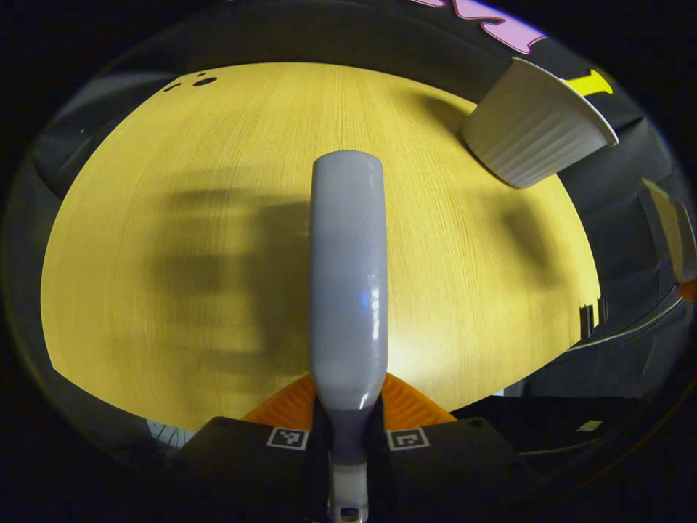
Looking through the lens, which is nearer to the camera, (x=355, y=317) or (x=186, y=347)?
(x=355, y=317)

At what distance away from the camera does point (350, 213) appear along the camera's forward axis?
11.2 cm

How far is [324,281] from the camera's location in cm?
10.7

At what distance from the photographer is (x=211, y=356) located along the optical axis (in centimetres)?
16.2

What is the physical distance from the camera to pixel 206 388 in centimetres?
15.2

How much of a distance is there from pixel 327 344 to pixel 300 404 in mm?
39

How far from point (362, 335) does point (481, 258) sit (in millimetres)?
206

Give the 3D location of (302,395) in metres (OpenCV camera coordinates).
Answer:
(-0.024, 0.078, 0.100)

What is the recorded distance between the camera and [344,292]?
0.347ft

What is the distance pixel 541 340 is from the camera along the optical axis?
0.764 feet

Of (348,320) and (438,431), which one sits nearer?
(438,431)

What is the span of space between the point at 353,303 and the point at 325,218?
0.049 meters

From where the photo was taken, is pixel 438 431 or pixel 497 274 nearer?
pixel 438 431

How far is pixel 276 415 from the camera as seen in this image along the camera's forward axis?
3.14 inches

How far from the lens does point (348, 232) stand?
0.363 feet

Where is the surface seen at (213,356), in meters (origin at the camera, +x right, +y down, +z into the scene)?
(-0.118, 0.093, 0.162)

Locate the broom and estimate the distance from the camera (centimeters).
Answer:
(348,276), 10.7 centimeters

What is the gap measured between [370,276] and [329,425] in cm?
8.9
